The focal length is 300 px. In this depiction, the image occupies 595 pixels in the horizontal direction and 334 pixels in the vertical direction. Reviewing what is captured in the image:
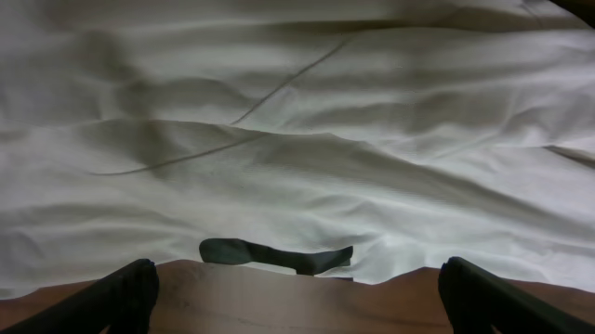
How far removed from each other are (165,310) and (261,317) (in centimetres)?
6.5

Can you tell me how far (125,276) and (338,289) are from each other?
0.159 metres

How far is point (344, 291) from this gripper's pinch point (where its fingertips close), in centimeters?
13.1

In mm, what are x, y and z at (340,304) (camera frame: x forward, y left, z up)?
(217, -30, -99)

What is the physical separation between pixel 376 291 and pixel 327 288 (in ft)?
0.120

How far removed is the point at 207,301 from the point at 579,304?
11.83 inches

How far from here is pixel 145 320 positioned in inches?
3.49

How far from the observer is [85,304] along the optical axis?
64 mm

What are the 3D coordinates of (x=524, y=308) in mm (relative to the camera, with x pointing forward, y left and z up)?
(63, -47, -30)

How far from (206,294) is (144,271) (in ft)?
0.397

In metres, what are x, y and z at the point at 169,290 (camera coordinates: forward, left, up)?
(0.191, 0.083, -0.079)

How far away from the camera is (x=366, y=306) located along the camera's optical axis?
0.221m

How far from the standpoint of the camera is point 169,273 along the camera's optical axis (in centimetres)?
18.4

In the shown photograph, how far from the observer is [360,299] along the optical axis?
21.6cm

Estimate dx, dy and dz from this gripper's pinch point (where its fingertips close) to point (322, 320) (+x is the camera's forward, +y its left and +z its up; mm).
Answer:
(127, -18, -80)

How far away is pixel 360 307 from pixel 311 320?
37 mm

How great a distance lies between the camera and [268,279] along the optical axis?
196 mm

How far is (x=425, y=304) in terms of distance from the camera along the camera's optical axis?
22.9 cm

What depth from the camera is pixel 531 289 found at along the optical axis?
234mm

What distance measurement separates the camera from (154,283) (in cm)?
9.5
